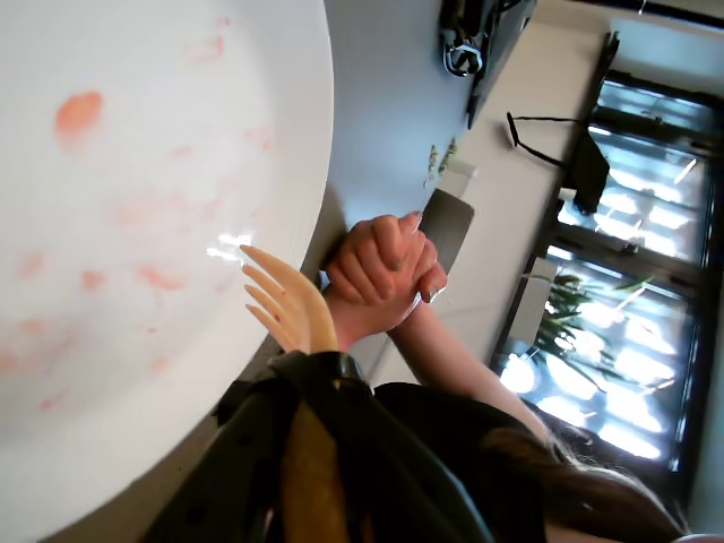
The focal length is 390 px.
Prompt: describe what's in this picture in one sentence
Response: A gripper holds a light-coloured fork next to a white plate with reddish smears, with a person's clasped hands and a bright window behind.

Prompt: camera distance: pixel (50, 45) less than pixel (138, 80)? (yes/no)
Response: yes

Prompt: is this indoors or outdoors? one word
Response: Indoors

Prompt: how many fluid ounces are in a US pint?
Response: A US pint has 16 US fluid ounces.

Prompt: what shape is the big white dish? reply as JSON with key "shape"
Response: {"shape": "round"}

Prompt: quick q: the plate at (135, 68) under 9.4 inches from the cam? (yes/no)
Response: yes

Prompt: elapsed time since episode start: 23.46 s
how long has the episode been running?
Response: It has been running for 23.46 s.

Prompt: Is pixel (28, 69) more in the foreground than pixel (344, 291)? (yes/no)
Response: yes

